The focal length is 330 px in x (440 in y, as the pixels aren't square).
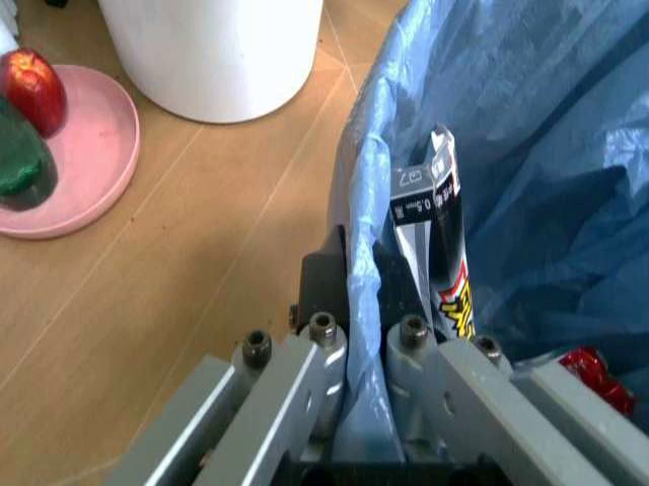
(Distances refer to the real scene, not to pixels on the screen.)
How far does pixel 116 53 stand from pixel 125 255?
282mm

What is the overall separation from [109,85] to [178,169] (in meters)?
0.14

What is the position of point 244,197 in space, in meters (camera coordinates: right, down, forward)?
(-0.109, -0.048, 0.469)

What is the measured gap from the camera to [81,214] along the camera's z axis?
390 mm

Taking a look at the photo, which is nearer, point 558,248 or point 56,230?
point 558,248

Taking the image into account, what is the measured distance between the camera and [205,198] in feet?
1.50

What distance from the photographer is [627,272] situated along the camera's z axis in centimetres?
18.2

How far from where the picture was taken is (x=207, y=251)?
0.43m

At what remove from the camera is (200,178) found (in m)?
0.47

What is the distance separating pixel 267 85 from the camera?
1.597 feet

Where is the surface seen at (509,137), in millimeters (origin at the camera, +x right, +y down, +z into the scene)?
(114, -48, 198)

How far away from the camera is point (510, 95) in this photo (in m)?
0.18

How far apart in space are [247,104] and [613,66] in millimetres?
427

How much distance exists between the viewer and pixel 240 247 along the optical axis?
1.442 ft

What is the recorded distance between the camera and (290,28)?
0.45m

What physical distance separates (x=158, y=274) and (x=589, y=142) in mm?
423

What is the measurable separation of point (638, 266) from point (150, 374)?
16.56 inches

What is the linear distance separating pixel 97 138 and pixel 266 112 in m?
0.24

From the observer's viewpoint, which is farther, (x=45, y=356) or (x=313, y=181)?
(x=313, y=181)

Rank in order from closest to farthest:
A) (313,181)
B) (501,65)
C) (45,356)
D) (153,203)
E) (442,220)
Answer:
(442,220), (501,65), (45,356), (153,203), (313,181)

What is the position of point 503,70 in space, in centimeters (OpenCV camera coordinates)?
(9.9, -7.0, 17.7)

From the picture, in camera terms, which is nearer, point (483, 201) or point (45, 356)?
point (483, 201)

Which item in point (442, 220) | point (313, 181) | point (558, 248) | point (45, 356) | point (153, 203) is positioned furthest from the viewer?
point (313, 181)
